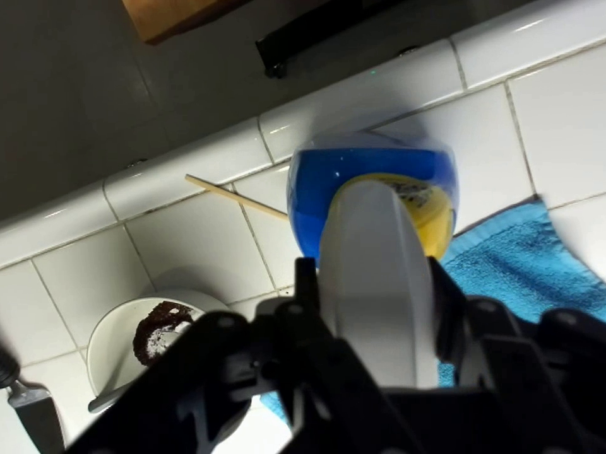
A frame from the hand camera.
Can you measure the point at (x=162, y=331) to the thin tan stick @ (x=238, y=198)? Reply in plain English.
Straight-line distance, the point at (x=162, y=331) to the thin tan stick @ (x=238, y=198): 15.0 centimetres.
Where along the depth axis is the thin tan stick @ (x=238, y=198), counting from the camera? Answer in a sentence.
The camera sees the thin tan stick @ (x=238, y=198) at a depth of 39.7 centimetres.
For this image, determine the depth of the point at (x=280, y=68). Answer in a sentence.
Relative to the camera, the point at (x=280, y=68) sits at a depth of 124.9 centimetres.
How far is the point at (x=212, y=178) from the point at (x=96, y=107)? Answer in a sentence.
The point at (x=96, y=107) lies at a distance from the point at (x=212, y=178) of about 120.9 centimetres.
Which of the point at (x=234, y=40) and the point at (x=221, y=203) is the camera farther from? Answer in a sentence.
Measured from the camera, the farther of the point at (x=234, y=40) and the point at (x=221, y=203) is the point at (x=234, y=40).
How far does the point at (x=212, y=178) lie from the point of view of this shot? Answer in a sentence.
The camera is separated from the point at (x=212, y=178) by 39.8 centimetres.
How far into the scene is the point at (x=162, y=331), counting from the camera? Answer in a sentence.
Measured from the camera, the point at (x=162, y=331) is 43.2 centimetres away.
